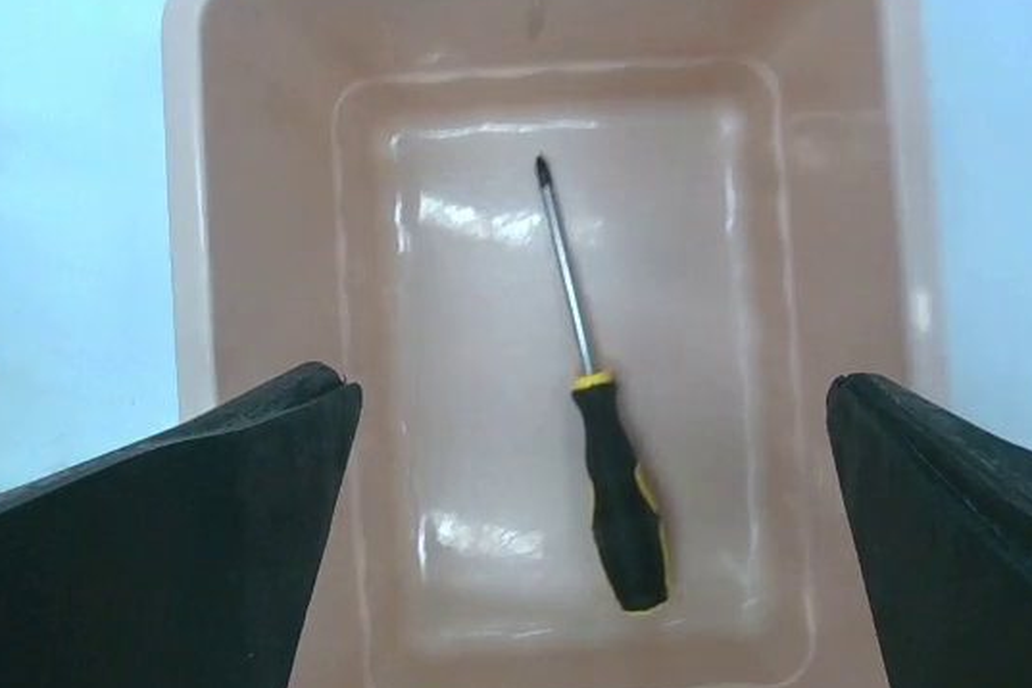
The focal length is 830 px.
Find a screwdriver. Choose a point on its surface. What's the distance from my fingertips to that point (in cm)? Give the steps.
Where the fingertips would meet: pixel (588, 381), depth ≈ 14.9 cm
Screwdriver: pixel (629, 533), depth ≈ 33.4 cm
Forward = object depth - fingertip depth = 33.4 - 14.9 = 18.5 cm
Right of the fingertips ≈ 1.3 cm
Down from the fingertips ≈ 8.4 cm
Total distance = √(forward² + right² + down²) = √(18.5² + 1.3² + 8.4²) = 20.4 cm
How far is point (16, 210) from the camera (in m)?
0.352
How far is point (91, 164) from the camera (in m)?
0.354
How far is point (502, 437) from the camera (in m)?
0.353
